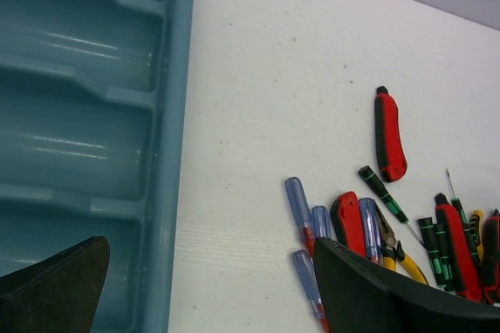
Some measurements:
Prompt: Work out how far the gripper fingertips are from the tray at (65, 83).
Response: 25.6 cm

Prompt: Measure the gap from the fingertips to the sharp blue screwdriver at (301, 258).
Response: 27.6 cm

